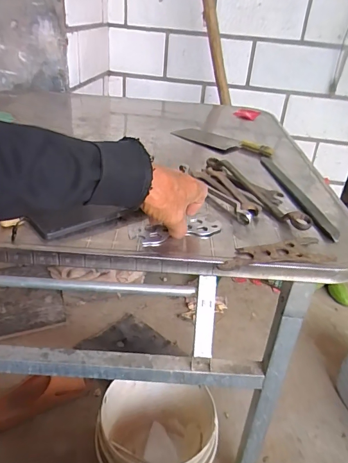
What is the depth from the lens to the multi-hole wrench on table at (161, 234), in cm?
49.5
